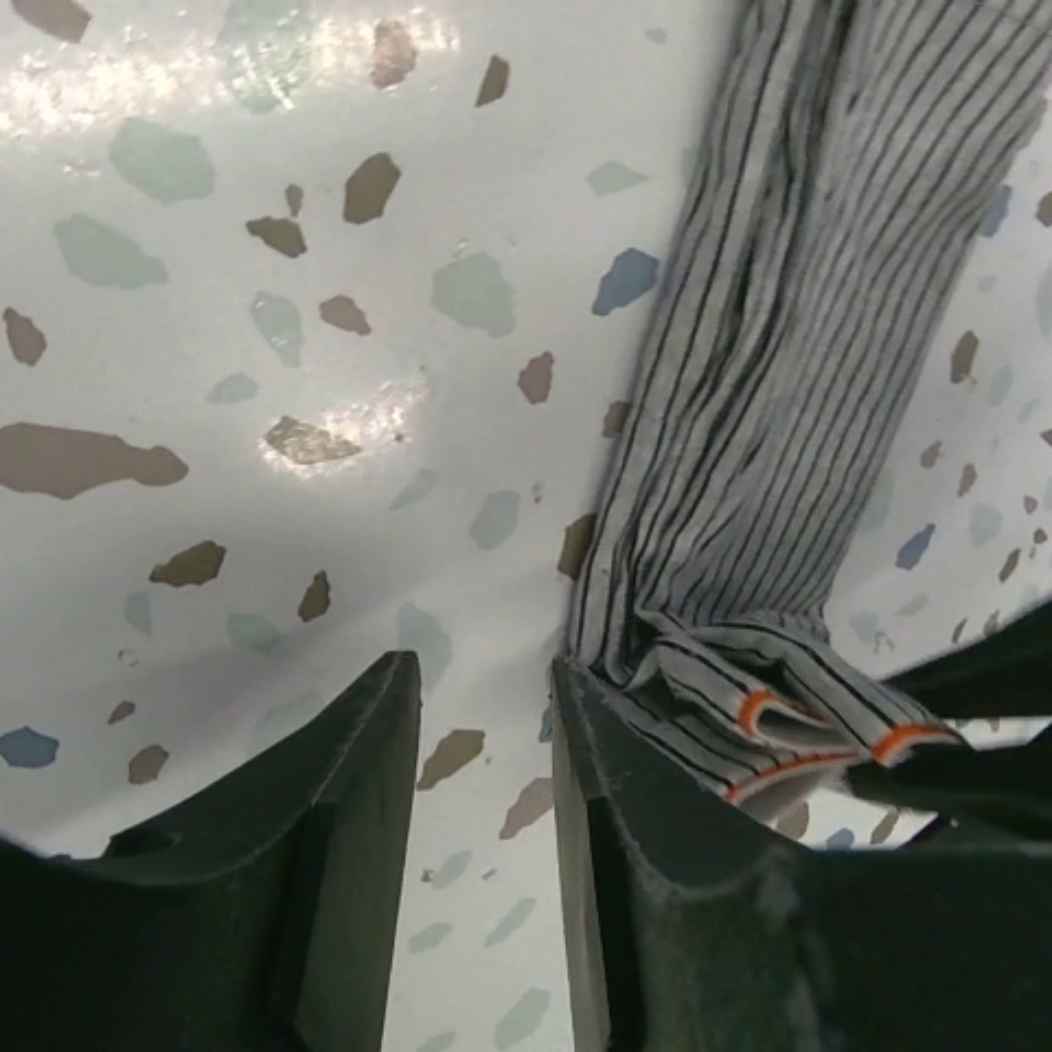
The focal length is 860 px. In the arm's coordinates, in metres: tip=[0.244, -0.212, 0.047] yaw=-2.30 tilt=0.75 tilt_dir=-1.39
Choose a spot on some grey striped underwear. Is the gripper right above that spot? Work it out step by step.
Grey striped underwear: pixel (871, 119)
Spot straight below the gripper: (400, 606)
Offset right in the picture ≈ 0.114 m
Offset up in the picture ≈ 0.105 m
Picture right, in the arm's axes = (cos(yaw), sin(yaw)) = (cos(-2.30), sin(-2.30)) = (-0.666, -0.746)
Picture up, in the arm's axes = (-sin(yaw), cos(yaw)) = (0.746, -0.666)
Move = offset right · picture right + offset up · picture up = 0.114 · (-0.666, -0.746) + 0.105 · (0.746, -0.666) = (0.002, -0.155) m
New position = tip + move = (0.244, -0.212) + (0.002, -0.155) = (0.246, -0.367) m
Length of the move = √(0.002² + (-0.155)²) = 0.155 m
Lined up (within 0.02 m)? 0.155 ≥ 0.02, so no
